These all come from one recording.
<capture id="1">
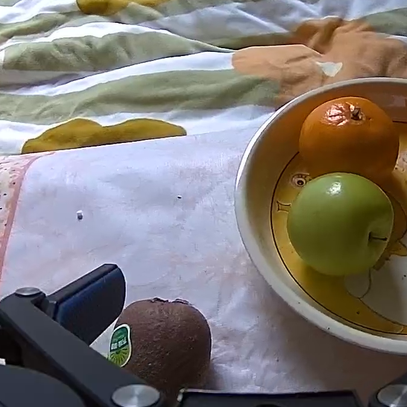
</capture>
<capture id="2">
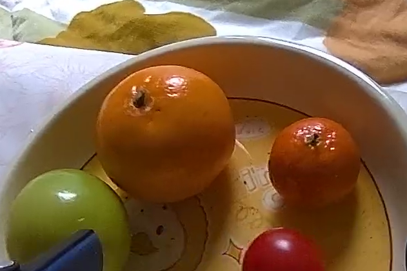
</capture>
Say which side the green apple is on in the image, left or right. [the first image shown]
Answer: right
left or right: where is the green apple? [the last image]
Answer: left
